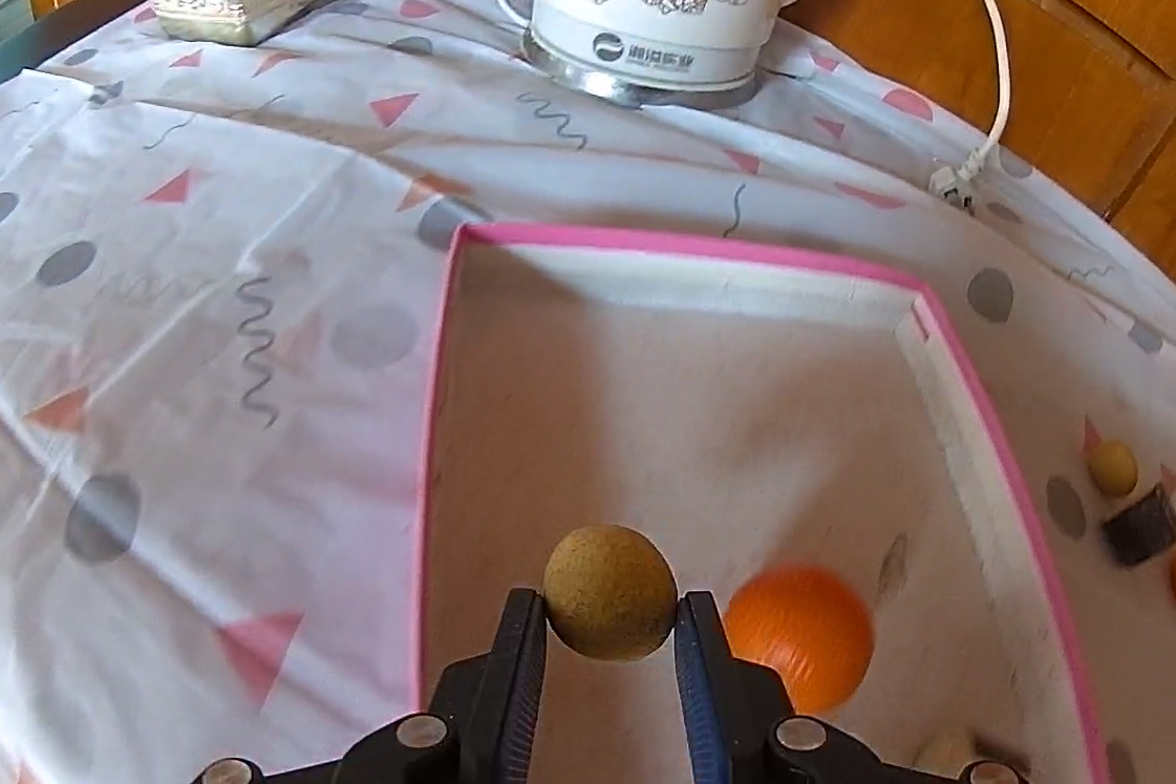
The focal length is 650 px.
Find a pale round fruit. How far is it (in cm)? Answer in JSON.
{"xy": [1113, 467], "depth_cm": 23.2}
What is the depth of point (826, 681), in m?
0.14
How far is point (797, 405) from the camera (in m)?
0.22
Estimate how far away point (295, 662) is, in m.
0.14
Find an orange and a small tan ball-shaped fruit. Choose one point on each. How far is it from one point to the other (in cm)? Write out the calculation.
Orange: pixel (804, 638), depth: about 13.7 cm
Small tan ball-shaped fruit: pixel (610, 593), depth: about 11.3 cm
Gap in the image plane: about 4.8 cm
Depth gap = 13.7 - 11.3 = 2.4 cm
Total distance = sqrt(gap in the image plane^2 + depth gap^2) = sqrt(4.8^2 + 2.4^2) = 5.4 cm
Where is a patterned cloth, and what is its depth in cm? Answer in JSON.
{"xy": [141, 297], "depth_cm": 19.9}
